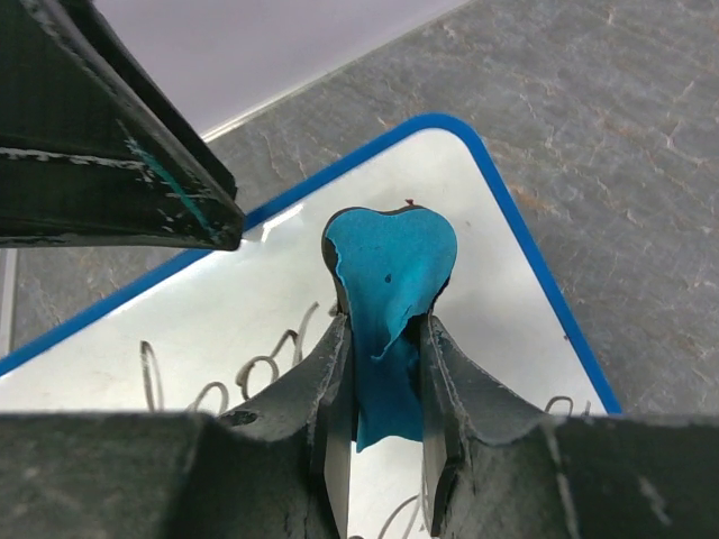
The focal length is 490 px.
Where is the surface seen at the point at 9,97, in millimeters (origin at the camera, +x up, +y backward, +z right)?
(42, -123, -85)

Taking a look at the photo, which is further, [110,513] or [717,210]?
[717,210]

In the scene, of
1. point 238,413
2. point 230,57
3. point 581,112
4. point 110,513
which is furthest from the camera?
point 230,57

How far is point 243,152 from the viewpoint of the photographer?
18.08 inches

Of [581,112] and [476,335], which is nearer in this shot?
[476,335]

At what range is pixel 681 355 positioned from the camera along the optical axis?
0.256 m

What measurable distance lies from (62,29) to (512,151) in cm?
30.8

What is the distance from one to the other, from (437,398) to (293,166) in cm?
36.5

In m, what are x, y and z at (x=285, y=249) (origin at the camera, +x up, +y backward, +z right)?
(0.007, -0.182, -0.027)

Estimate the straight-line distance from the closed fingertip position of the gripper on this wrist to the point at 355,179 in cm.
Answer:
6.0

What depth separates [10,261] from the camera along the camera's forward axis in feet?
1.605

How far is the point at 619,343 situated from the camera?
27.1 cm

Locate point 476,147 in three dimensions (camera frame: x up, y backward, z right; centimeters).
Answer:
(4.5, -17.8, 4.4)

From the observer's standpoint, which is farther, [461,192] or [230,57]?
[230,57]

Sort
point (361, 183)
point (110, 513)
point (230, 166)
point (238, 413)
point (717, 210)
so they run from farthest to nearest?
point (230, 166) → point (717, 210) → point (361, 183) → point (238, 413) → point (110, 513)

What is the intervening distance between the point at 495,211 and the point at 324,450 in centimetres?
13.6

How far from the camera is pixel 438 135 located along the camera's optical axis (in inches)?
7.00

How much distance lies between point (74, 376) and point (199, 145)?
0.322 feet

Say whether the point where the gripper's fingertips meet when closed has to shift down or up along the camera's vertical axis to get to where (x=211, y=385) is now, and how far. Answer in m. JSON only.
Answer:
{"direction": "down", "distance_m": 0.027}

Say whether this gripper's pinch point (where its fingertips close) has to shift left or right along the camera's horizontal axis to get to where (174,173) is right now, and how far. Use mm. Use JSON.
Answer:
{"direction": "left", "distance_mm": 62}

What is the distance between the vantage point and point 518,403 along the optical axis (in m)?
0.080

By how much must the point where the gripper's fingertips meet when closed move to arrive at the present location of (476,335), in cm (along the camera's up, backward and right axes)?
(-0.9, -4.0, 3.7)

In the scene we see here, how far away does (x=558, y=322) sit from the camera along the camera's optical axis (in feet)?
0.623

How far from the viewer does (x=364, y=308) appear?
0.435 ft

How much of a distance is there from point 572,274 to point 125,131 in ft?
0.856

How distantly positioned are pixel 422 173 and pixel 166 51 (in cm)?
41.3

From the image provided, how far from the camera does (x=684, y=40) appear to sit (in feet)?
1.179
